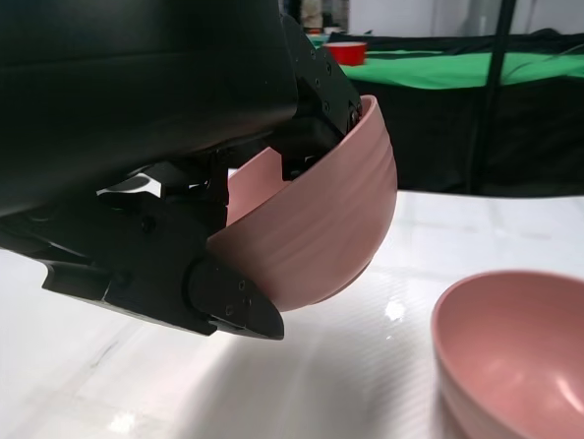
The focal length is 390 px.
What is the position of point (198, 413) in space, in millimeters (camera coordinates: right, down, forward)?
(-50, 103, 207)

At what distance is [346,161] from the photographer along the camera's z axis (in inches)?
4.74

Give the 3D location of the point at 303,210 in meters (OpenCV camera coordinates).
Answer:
(0.003, -0.003, 0.118)

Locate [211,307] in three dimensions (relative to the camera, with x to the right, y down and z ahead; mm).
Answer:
(-21, 23, 104)

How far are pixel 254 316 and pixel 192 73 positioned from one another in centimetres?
7.6

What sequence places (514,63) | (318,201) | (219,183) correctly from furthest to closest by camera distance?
(514,63) → (219,183) → (318,201)

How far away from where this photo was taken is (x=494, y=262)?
0.32 meters

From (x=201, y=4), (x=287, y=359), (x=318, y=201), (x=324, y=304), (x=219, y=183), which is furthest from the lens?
(x=324, y=304)

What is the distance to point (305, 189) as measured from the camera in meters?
0.12

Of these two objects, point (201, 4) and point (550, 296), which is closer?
point (201, 4)

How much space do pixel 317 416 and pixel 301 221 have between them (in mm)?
131

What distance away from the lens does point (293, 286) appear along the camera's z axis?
0.13 meters

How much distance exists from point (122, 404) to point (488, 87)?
739 millimetres

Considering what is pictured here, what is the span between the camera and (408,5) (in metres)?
1.66

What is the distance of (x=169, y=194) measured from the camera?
0.14 m

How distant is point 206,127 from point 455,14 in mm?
1660

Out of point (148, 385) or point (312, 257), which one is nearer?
point (312, 257)

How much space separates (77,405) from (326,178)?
0.20m

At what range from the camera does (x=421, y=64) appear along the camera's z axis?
2.552ft

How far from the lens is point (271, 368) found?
233 mm

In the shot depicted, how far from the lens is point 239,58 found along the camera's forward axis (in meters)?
0.07

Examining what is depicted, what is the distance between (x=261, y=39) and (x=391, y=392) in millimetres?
197

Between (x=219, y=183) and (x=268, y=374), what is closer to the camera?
(x=219, y=183)
